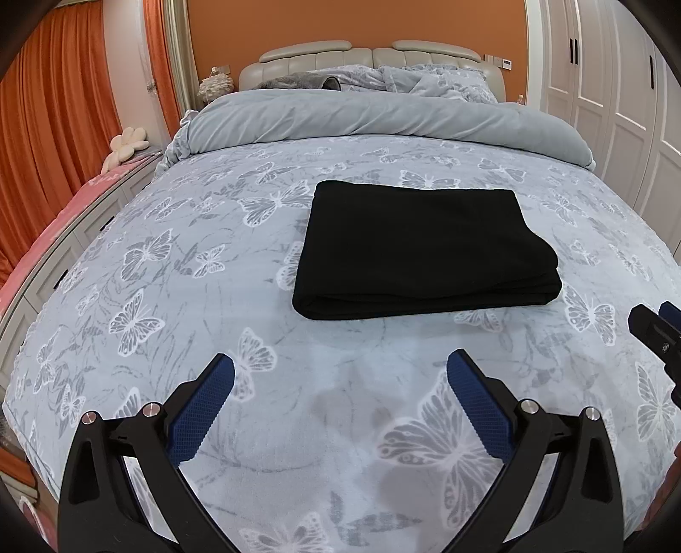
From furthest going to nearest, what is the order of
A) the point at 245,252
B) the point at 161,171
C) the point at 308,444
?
the point at 161,171, the point at 245,252, the point at 308,444

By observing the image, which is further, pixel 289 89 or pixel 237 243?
pixel 289 89

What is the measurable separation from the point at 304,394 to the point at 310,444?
4.6cm

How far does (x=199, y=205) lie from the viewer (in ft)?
1.669

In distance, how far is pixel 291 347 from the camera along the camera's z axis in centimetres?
24.8

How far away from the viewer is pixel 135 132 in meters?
1.409

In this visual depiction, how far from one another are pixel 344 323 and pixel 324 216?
13.5cm

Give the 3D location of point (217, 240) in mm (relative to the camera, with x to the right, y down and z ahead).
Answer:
(-199, -59, 397)

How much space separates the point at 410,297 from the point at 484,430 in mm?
173

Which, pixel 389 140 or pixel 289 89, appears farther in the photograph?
pixel 289 89

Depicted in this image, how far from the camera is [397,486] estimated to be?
0.147 m

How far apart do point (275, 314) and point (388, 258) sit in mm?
134

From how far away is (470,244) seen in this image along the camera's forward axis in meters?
0.259

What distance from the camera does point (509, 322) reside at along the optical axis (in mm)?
239

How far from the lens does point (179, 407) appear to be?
0.067 m

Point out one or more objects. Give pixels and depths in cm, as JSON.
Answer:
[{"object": "bed", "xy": [170, 263], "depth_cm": 36.6}, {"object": "black pants", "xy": [422, 246], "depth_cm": 26.6}]

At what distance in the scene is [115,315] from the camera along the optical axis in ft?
0.951

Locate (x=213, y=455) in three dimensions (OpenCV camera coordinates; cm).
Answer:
(-10.8, 15.5, 16.8)
